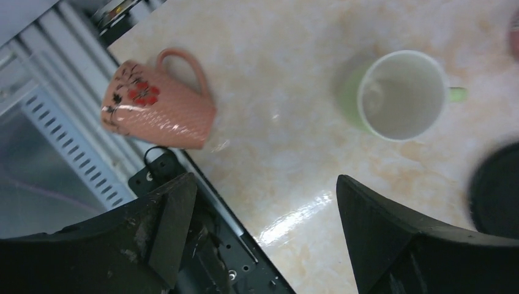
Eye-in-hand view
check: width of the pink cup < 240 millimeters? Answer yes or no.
yes

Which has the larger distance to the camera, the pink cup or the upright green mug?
upright green mug

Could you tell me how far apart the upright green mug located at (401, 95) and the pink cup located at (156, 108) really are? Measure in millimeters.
273

